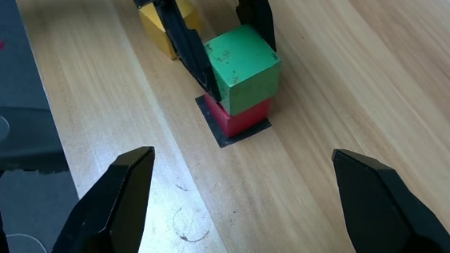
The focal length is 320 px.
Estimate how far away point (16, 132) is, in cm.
42.0
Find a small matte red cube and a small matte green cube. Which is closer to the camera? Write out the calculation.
Small matte red cube: at (242, 120), depth ≈ 24.8 cm
Small matte green cube: at (252, 86), depth ≈ 20.9 cm
Depths: 20.9 < 24.8
Closer to the camera: small matte green cube
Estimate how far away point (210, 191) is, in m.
0.253
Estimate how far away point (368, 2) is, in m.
0.315
